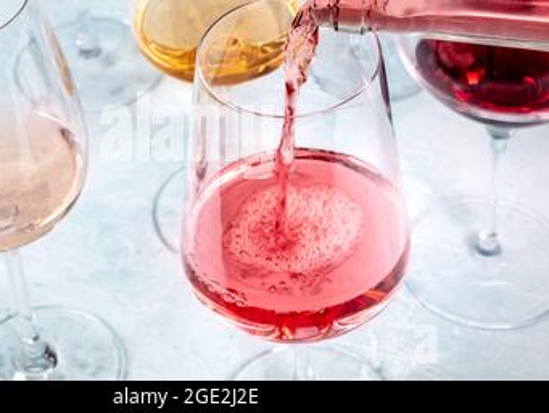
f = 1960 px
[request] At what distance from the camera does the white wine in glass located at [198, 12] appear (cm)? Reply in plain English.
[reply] The white wine in glass located at [198, 12] is at a depth of 91.9cm.
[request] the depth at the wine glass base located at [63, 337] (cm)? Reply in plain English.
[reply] By my estimate, the wine glass base located at [63, 337] is 91.0cm from the camera.
